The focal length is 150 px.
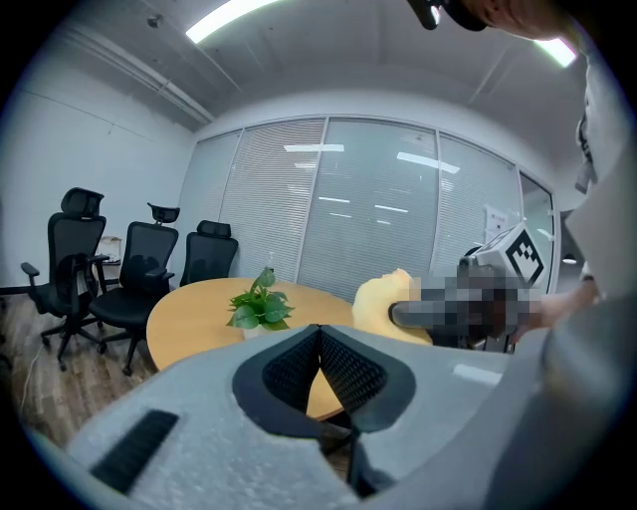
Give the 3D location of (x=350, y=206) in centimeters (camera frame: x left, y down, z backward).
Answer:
(-26.7, -38.8, -125.0)

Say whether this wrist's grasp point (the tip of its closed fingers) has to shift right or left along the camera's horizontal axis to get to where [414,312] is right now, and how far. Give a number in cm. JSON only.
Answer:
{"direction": "right", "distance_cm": 8.6}

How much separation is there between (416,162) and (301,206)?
1150mm

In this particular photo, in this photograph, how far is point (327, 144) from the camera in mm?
1304

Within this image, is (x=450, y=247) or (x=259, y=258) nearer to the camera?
(x=450, y=247)

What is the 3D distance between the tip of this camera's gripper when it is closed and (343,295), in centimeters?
120.0

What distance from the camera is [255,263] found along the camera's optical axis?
146.3 cm

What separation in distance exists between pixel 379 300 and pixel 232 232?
175.9 centimetres

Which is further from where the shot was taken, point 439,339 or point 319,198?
point 319,198

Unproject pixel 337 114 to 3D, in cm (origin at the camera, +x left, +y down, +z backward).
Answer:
(-19.3, -147.2, -126.8)

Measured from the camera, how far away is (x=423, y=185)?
110.4cm

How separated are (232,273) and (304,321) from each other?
1.28 metres

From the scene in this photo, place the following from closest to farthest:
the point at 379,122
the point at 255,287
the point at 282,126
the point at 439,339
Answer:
the point at 439,339 → the point at 255,287 → the point at 379,122 → the point at 282,126

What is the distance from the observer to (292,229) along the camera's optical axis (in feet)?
4.50

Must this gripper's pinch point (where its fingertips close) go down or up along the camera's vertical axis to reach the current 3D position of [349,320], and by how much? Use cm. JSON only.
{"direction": "down", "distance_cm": 30.0}

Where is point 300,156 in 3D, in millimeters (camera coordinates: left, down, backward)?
(200, -961, -1370)

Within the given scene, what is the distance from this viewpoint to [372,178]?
1.21 meters

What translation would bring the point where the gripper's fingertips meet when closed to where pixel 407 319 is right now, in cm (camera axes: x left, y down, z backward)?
(-8.0, 1.5, -2.2)

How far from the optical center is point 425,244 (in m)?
1.10

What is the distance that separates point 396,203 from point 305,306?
1.08 m

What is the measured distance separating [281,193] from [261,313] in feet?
4.21

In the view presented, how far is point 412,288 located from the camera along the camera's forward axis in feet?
0.53

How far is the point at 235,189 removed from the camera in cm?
155.2

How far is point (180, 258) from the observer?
70.93 inches

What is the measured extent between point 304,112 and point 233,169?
109.2cm

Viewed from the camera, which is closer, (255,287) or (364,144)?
(255,287)

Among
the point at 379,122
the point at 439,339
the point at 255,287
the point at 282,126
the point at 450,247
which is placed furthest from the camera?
the point at 282,126
